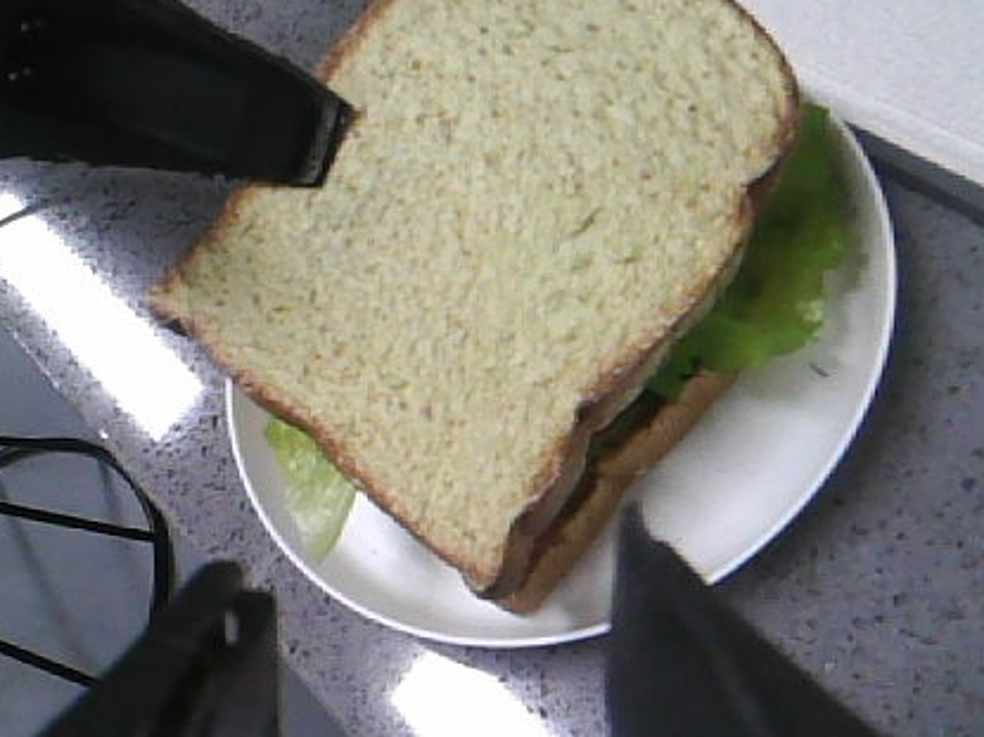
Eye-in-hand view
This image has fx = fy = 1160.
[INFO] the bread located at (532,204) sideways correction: Right by 0.024 m.
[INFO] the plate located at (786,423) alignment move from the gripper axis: Right by 0.085 m; down by 0.050 m.
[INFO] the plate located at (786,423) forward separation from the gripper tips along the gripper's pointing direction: 0.155 m.
